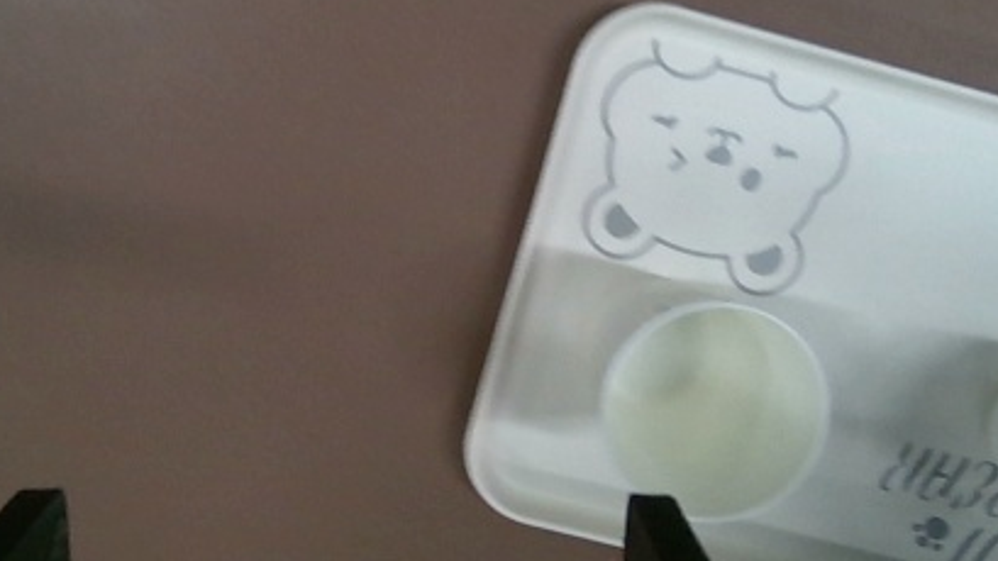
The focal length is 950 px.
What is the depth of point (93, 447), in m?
0.406
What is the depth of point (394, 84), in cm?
38.8
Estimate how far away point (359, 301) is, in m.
0.398
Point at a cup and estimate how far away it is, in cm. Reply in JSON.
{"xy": [716, 408], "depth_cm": 39.8}
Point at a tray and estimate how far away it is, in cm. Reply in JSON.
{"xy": [952, 237], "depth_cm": 39.2}
